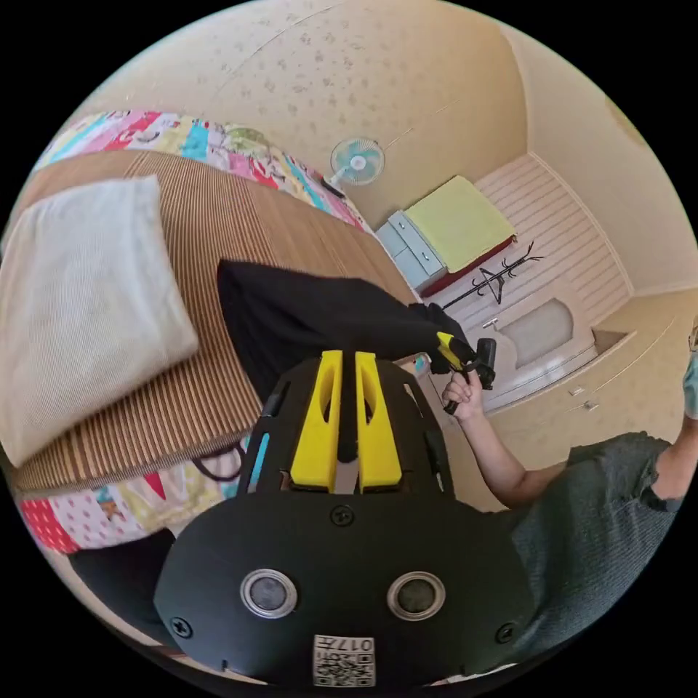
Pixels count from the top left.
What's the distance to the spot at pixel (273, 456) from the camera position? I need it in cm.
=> 6.4
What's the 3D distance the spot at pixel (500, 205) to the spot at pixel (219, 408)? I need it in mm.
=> 2857
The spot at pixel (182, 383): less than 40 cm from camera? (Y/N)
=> Y
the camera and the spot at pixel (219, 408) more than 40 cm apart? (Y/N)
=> N
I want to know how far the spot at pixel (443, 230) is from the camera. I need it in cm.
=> 167.0
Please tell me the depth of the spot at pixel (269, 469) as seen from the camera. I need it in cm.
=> 6.1
